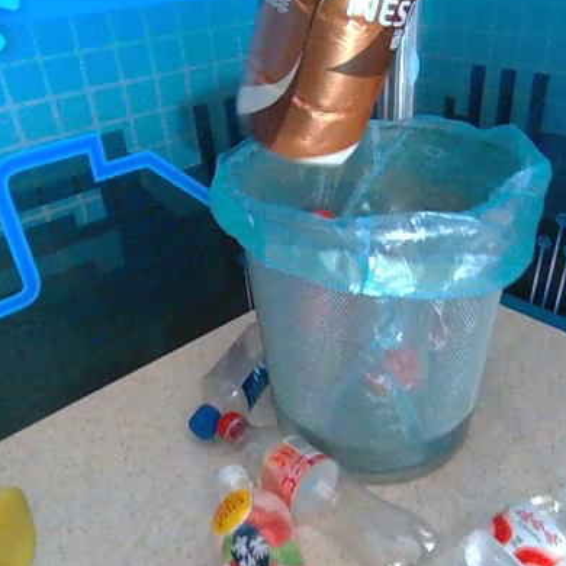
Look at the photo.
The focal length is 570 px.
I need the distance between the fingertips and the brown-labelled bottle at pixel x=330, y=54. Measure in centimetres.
18.6 cm
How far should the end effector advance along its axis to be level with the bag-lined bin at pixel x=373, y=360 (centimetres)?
32.3 cm
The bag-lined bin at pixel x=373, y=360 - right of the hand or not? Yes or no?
yes
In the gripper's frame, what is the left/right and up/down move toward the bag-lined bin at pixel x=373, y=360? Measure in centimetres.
5.2 cm to the right; 16.8 cm down
